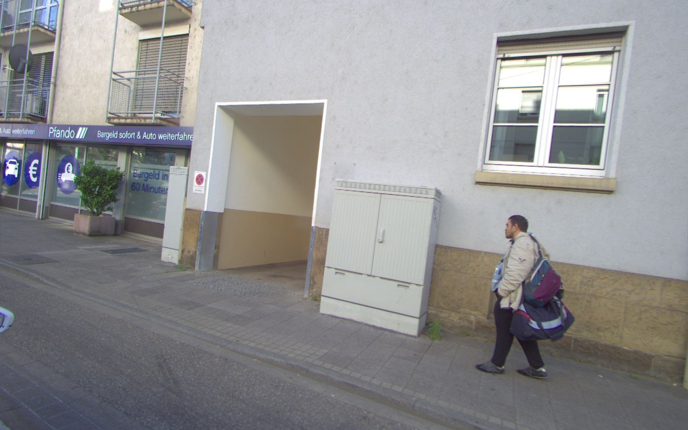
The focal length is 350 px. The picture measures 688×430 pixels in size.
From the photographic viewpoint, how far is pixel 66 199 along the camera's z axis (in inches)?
439

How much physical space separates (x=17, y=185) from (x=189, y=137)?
10047mm

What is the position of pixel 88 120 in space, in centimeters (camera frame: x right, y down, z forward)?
(-768, -299, 1057)

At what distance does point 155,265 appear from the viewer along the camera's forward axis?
6.90 meters

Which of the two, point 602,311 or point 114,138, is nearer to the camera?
point 602,311

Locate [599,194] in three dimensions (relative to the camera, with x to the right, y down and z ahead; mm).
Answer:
(2986, -348, 4159)

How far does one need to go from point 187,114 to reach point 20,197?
7998 millimetres

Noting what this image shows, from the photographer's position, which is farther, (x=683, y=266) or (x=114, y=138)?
(x=114, y=138)

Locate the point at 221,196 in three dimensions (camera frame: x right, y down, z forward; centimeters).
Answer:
(-243, -53, 695)

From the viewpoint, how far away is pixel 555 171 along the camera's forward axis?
4.55 meters

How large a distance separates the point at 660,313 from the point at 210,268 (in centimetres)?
673

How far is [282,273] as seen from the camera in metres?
7.78

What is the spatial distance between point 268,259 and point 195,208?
2.38 meters

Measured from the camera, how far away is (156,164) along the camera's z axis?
10697mm

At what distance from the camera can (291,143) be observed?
9.08m

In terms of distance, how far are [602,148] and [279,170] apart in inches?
256

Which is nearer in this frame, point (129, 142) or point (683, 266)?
point (683, 266)

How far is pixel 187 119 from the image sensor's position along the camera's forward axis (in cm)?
896

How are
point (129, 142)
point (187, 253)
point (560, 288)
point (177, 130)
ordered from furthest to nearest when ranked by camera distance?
point (129, 142) → point (177, 130) → point (187, 253) → point (560, 288)

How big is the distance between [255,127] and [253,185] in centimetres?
120

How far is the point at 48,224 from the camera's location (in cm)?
1052

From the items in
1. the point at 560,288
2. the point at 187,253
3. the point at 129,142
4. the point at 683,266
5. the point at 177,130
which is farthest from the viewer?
the point at 129,142

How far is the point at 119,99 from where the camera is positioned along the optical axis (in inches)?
382
